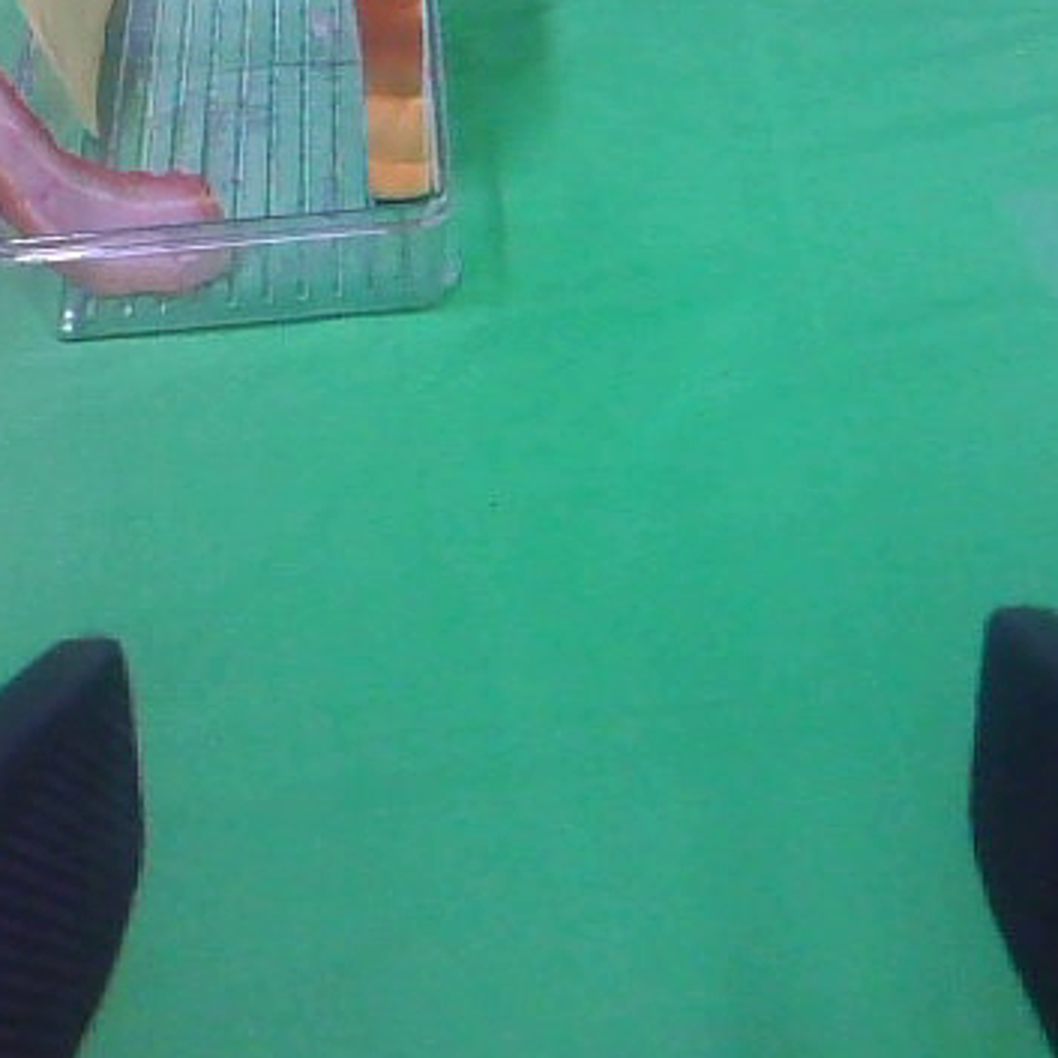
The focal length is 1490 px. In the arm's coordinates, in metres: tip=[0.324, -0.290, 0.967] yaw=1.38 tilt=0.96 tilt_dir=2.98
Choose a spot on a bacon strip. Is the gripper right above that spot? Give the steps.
Bacon strip: pixel (28, 154)
Spot straight below the gripper: below the picture
Offset right in the picture ≈ -0.151 m
Offset up in the picture ≈ 0.254 m
Picture right, in the arm's axes = (cos(yaw), sin(yaw)) = (cos(1.38), sin(1.38)) = (0.190, 0.982)
Picture up, in the arm's axes = (-sin(yaw), cos(yaw)) = (-0.982, 0.190)
Move = offset right × picture right + offset up × picture up = -0.151 × (0.190, 0.982) + 0.254 × (-0.982, 0.190) = (-0.278, -0.100) m
Target = tip + move = (0.324, -0.290) + (-0.278, -0.100) = (0.046, -0.390) m
Distance to move = √((-0.278)² + (-0.100)²) = 0.295 m
Lined up (within 0.02 m)? 0.295 ≥ 0.02, so no
